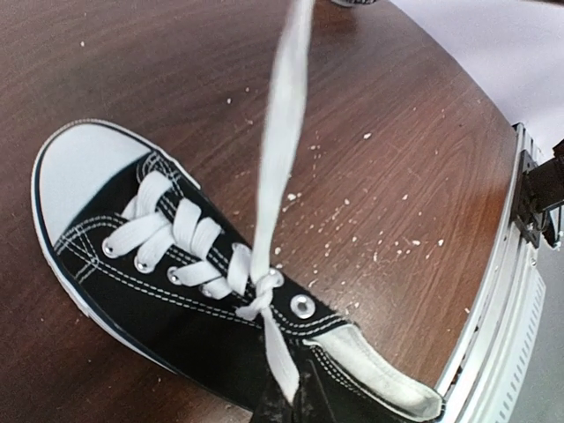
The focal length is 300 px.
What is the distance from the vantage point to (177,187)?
0.134 meters

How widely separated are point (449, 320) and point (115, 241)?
249mm

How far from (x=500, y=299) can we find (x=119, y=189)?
1.129ft

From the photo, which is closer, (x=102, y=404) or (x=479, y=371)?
(x=102, y=404)

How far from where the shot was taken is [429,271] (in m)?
0.228

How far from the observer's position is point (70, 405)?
110 mm

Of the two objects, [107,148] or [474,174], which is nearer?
[107,148]

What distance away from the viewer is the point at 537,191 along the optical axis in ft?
1.057

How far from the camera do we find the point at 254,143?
0.686 ft

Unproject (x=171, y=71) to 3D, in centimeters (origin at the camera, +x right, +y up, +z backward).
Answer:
(-9.5, 12.0, -20.6)

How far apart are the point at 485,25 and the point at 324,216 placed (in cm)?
52.5

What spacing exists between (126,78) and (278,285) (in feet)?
0.654

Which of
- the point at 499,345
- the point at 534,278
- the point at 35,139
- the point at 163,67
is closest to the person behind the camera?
the point at 35,139

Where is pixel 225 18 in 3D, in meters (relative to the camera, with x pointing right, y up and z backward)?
(-0.066, 0.206, -0.252)

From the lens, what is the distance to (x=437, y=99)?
338 millimetres

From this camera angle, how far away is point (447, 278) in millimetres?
233

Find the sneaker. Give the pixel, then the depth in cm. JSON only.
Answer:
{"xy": [168, 313], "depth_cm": 12.3}

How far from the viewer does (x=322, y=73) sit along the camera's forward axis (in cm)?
26.7
